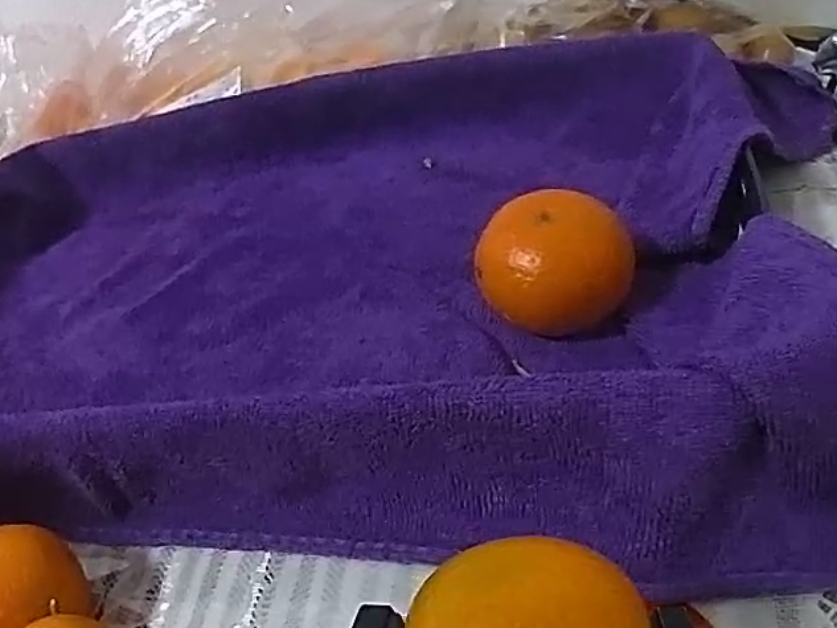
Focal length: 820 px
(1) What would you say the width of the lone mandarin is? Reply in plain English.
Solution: From the image, the width of the lone mandarin is estimated at 42 millimeters.
